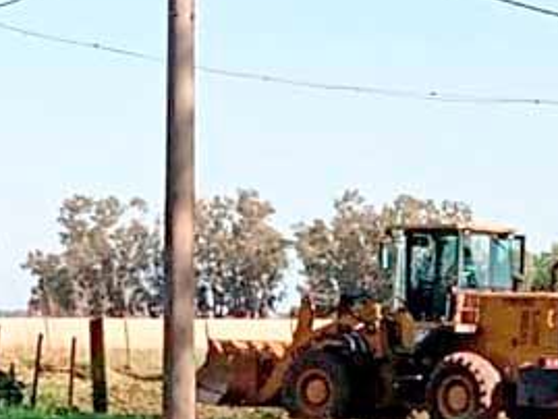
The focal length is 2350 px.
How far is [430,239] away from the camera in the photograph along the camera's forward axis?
124 feet

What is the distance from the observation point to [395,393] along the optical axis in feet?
122

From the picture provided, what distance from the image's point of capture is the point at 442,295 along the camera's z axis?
37.7m

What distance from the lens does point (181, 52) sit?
25.9 meters

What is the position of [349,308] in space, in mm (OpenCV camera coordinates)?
(1153, 1615, 38678)

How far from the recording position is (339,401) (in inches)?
1453

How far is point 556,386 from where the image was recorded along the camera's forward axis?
35.9 meters

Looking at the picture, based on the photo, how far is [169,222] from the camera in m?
26.1

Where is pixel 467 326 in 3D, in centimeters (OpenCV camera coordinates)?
(294, 183, 3696)

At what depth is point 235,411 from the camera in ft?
123

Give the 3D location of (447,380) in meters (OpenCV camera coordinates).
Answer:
(2.56, 2.62, 36.12)

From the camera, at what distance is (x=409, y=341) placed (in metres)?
37.2
